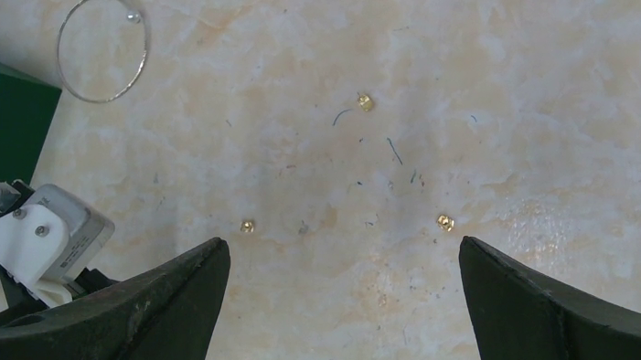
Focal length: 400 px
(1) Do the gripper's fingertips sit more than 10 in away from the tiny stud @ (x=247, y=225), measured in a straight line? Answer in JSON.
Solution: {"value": false}
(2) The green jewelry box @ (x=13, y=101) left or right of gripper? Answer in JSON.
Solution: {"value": "left"}
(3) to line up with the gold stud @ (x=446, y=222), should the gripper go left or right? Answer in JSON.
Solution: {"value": "right"}
